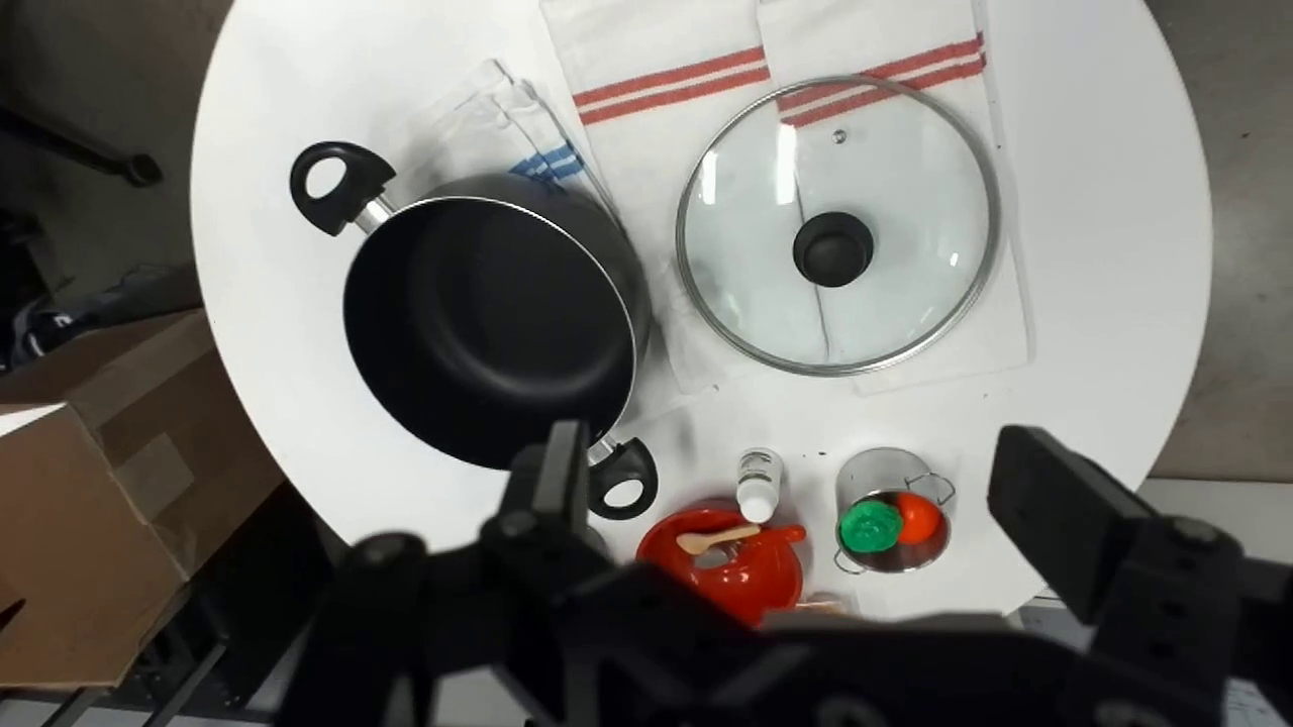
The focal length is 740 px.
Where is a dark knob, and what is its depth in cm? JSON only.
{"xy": [832, 240], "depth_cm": 55.4}
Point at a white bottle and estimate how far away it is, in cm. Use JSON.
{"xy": [761, 471], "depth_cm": 68.8}
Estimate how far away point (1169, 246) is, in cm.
56.2
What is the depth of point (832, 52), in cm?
53.3
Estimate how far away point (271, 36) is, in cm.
60.5
